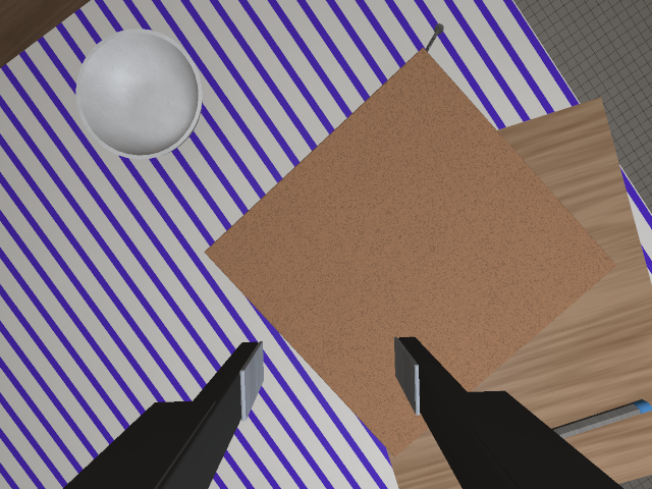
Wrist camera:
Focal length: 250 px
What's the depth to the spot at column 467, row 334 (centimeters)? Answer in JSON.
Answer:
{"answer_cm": 19.0}
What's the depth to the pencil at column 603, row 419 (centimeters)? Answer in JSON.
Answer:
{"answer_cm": 21.3}
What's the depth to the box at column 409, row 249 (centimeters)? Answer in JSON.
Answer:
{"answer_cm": 18.8}
